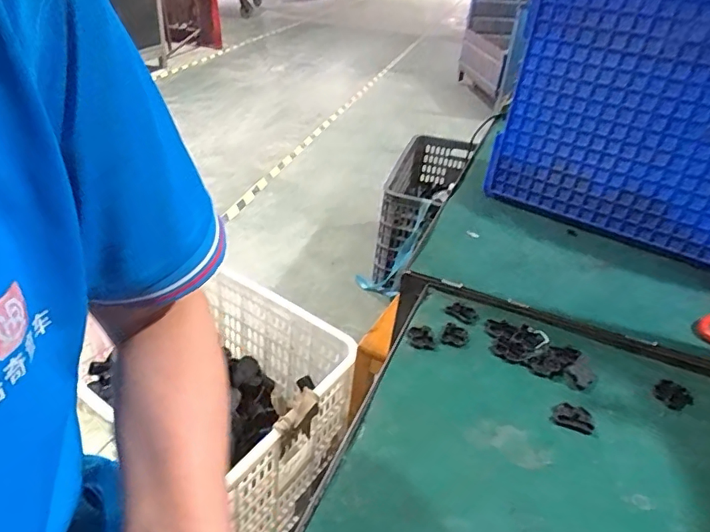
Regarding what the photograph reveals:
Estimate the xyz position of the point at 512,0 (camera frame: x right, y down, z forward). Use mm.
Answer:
(547, -931, 1840)

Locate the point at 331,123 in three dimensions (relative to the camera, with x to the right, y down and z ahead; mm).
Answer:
(-121, -702, 2503)

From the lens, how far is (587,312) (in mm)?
583

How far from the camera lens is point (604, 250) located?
686mm

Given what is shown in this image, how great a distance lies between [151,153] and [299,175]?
80.28 inches

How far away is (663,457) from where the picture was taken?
431mm

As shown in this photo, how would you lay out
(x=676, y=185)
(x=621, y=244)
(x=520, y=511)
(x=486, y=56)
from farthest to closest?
(x=486, y=56) > (x=621, y=244) > (x=676, y=185) > (x=520, y=511)

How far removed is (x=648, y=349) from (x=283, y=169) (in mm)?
1930

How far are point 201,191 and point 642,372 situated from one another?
1.439ft

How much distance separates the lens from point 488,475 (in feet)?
1.316

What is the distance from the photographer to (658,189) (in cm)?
63.3

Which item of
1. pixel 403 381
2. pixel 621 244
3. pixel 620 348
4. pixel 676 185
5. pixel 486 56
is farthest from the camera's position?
pixel 486 56

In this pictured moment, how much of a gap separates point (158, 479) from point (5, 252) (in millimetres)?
142

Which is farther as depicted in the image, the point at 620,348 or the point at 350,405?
the point at 350,405

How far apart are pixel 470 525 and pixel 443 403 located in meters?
0.107

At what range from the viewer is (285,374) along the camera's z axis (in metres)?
1.167

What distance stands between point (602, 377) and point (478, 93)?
2246mm

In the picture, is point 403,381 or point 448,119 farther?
point 448,119

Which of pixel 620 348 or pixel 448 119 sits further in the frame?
pixel 448 119

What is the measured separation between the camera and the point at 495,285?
623 mm

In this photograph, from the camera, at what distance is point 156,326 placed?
32.5 cm

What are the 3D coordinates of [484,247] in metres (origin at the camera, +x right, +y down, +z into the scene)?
(0.169, -0.024, 0.687)

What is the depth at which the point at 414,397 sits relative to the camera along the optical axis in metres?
0.451
